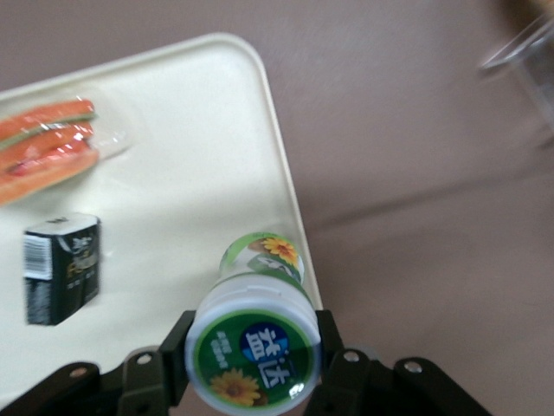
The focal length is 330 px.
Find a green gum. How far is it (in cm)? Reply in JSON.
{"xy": [254, 342], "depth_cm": 12.4}
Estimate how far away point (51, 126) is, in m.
0.228
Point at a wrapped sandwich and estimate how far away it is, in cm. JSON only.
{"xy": [48, 146], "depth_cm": 22.6}
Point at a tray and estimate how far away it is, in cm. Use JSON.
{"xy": [173, 173], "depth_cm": 27.5}
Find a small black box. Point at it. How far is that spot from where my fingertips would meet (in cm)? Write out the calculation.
Where the fingertips would meet: at (259, 323), depth ~ 15.5 cm
Small black box: at (59, 267), depth ~ 24.0 cm
Ahead = object depth - fingertip depth = 24.0 - 15.5 = 8.5 cm
Right of the fingertips ~ -15.1 cm
Down from the fingertips ~ -1.1 cm
Distance = sqrt(ahead**2 + right**2 + down**2) = sqrt(8.5**2 + (-15.1)**2 + (-1.1)**2) = 17.4 cm
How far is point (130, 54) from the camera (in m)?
0.258
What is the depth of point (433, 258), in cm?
28.9
